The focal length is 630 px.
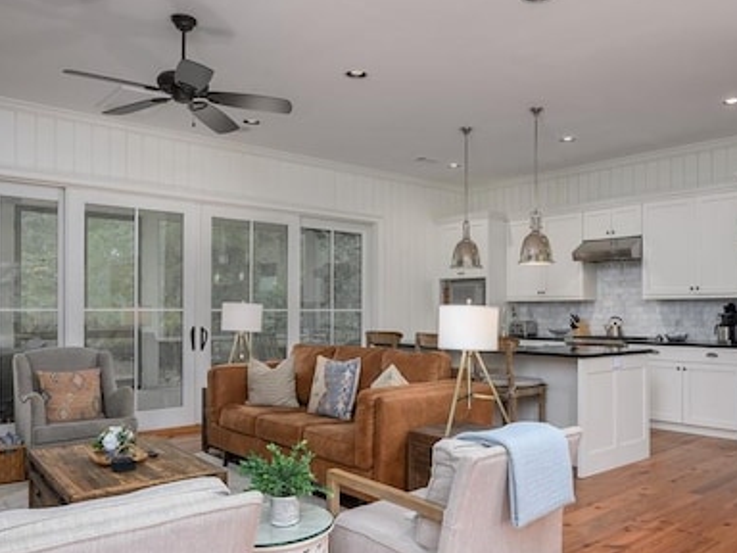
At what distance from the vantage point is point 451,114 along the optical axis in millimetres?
5411

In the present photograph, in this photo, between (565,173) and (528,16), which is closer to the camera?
(528,16)

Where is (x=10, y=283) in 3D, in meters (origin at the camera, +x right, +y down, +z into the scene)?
(-2.89, 0.07, 5.44)

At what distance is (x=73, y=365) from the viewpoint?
4986mm

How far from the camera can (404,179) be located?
7909 millimetres

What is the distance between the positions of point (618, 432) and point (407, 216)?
416cm

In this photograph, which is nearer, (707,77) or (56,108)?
(707,77)

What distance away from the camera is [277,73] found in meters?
4.64

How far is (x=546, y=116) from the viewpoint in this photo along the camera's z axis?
212 inches

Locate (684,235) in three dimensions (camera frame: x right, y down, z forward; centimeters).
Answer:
(314, -41, 603)

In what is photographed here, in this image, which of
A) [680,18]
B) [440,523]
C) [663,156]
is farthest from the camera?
[663,156]

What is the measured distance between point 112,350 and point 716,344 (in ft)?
18.1

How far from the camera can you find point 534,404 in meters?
4.79

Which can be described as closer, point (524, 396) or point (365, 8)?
point (365, 8)

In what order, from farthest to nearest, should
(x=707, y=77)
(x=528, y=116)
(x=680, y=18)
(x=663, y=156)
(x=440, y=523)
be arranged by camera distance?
(x=663, y=156) > (x=528, y=116) > (x=707, y=77) > (x=680, y=18) > (x=440, y=523)

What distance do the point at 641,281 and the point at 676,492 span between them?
10.3 ft

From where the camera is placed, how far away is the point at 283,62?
4427 mm

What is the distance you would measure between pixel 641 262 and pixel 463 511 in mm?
5330

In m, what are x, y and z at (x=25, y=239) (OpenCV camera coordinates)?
(-2.81, -0.30, 5.54)

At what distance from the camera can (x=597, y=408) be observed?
4473 mm

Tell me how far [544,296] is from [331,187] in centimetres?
280

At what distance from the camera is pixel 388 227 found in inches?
307

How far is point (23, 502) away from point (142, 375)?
2019 mm
